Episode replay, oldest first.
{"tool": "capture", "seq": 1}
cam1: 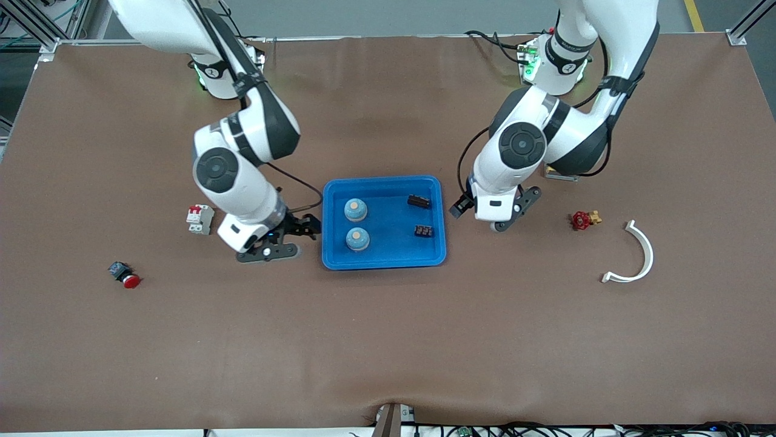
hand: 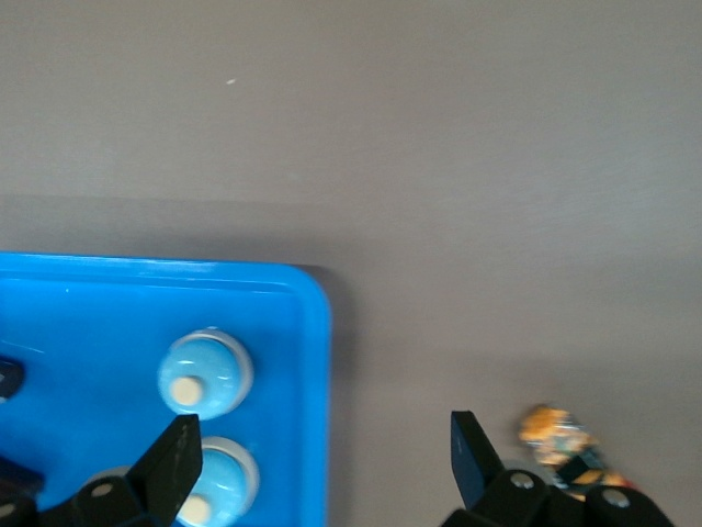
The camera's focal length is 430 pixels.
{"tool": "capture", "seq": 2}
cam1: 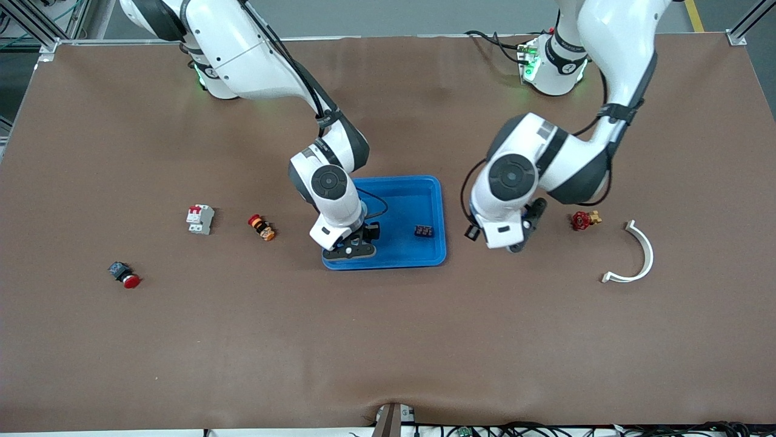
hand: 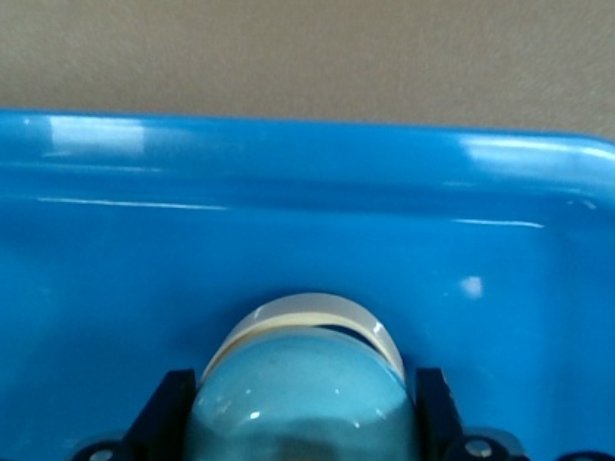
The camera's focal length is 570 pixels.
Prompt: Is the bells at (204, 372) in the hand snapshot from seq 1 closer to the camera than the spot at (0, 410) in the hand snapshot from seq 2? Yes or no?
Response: no

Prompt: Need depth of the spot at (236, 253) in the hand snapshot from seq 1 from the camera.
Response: 316 millimeters

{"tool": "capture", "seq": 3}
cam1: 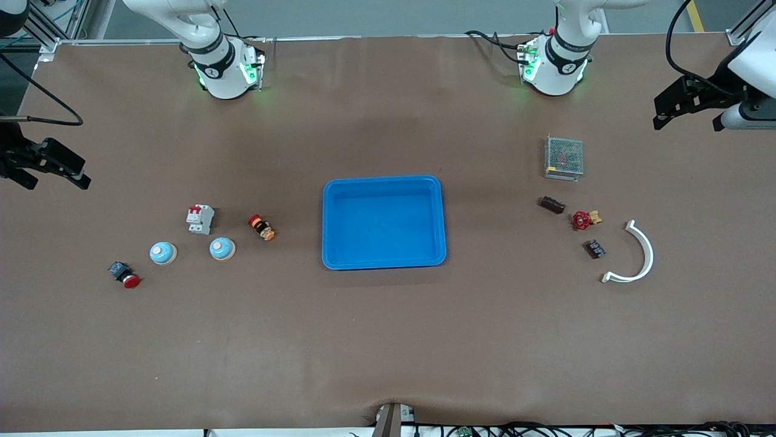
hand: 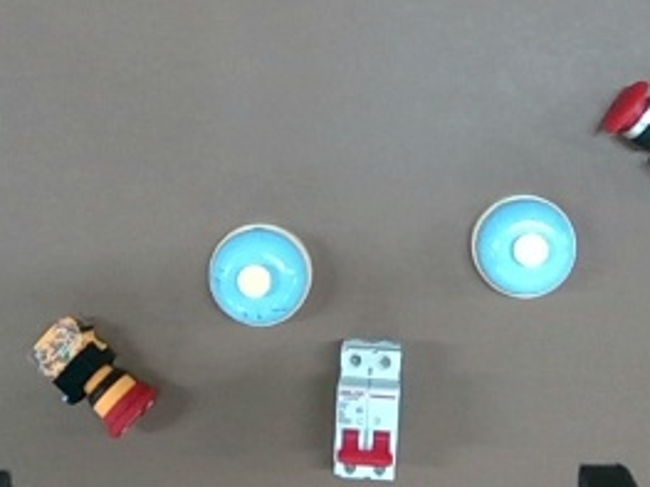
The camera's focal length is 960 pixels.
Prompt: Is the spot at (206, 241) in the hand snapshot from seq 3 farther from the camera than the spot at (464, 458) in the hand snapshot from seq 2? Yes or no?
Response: yes

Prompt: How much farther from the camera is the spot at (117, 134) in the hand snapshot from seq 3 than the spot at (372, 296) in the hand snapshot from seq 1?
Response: 303 millimeters

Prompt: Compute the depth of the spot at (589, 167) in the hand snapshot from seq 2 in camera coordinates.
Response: 121 millimeters

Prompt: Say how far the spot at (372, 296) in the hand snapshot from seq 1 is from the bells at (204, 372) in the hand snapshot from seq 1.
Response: 128 millimeters

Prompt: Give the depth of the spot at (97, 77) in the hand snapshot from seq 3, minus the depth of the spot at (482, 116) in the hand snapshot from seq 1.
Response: 319 millimeters

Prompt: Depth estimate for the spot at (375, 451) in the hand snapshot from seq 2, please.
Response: 132 millimeters

